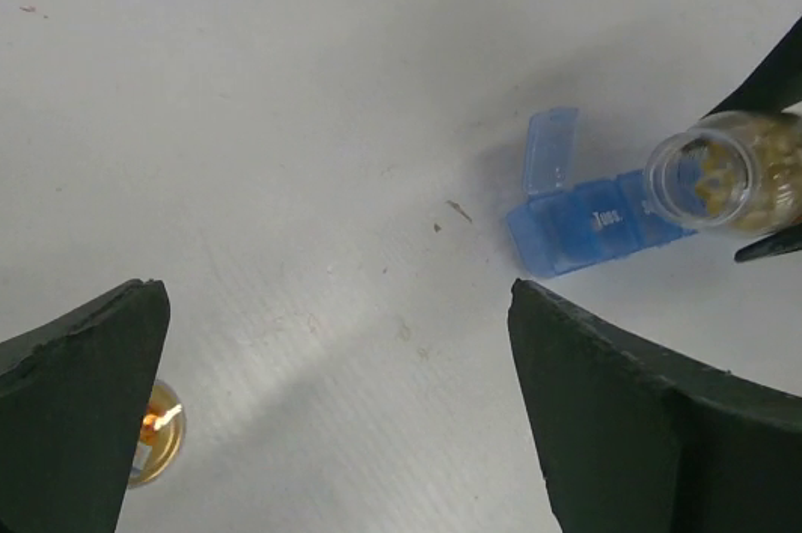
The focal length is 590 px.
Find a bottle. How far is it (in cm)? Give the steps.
Location: (736, 175)
Endpoints: (729, 112), (729, 231)
Size in the image = 231 − 112 = 119 px
Actual size ≈ 4.7 cm
Depth = focal length × actual size / size in the image = 590 × 4.7 / 119 = 23.3 cm
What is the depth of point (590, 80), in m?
0.342
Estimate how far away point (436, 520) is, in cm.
24.0
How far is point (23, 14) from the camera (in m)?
0.256
